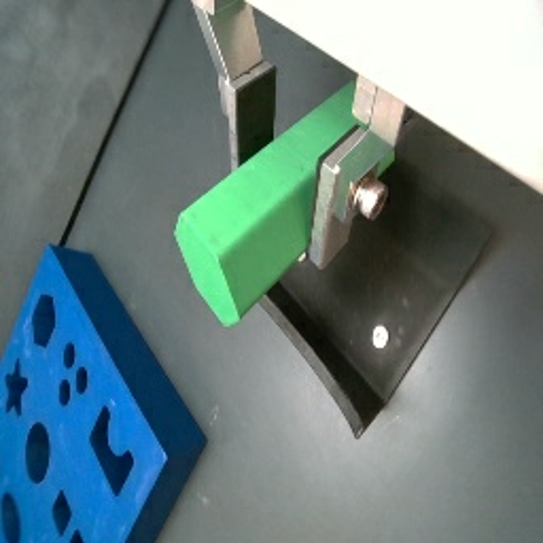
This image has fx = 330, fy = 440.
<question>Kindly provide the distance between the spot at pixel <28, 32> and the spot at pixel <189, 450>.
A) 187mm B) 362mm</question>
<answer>B)</answer>
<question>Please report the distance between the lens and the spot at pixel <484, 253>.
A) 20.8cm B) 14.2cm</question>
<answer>A)</answer>
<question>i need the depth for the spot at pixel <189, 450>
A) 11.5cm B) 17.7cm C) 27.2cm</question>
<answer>C)</answer>
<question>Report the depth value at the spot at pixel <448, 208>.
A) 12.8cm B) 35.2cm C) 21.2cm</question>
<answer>C)</answer>
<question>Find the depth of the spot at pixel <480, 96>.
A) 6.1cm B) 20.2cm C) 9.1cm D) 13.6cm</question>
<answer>A)</answer>
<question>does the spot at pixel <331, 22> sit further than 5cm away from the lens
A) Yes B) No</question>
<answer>A)</answer>
